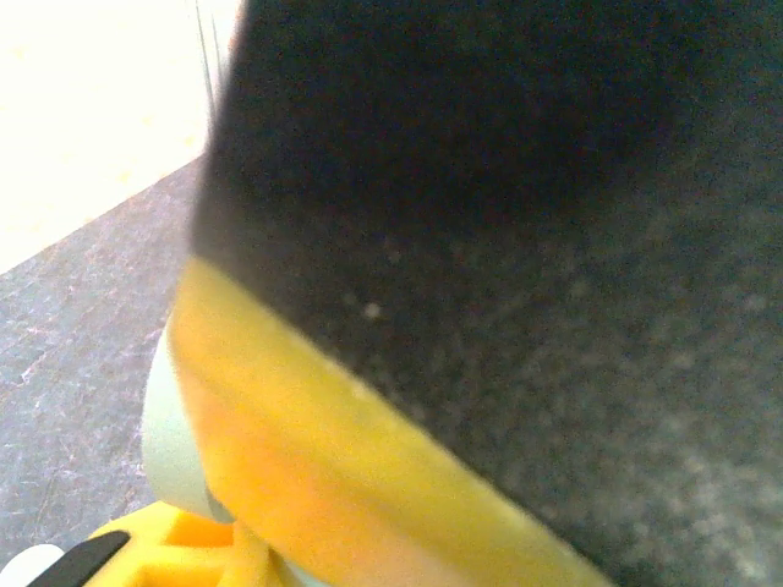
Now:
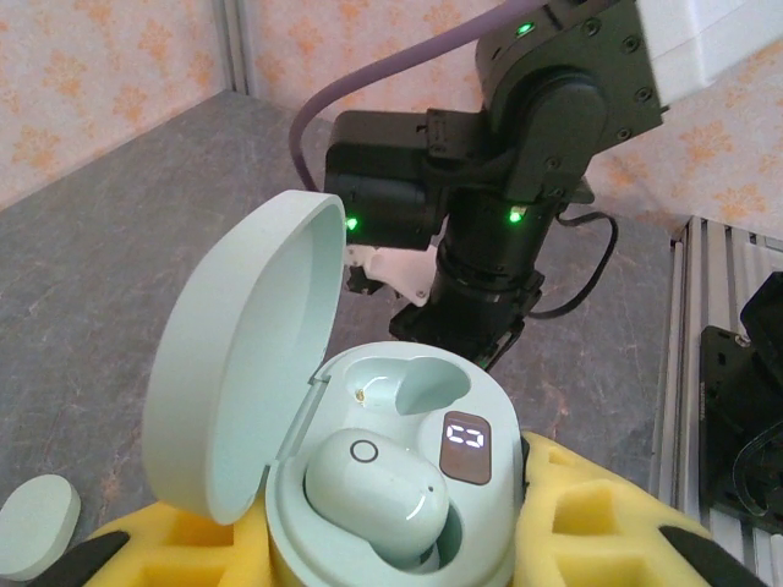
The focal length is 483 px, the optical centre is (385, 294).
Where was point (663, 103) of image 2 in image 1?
moved
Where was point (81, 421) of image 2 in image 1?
[74, 487]
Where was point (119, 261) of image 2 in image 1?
[110, 323]
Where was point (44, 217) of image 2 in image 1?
[36, 283]
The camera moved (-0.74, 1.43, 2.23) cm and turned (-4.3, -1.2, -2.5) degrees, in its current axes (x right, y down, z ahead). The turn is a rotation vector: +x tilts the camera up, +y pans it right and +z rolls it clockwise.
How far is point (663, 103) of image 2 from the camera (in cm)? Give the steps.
Same point in image 1: it moved, so can't triangulate
Depth by eye ≈ 19.8 cm
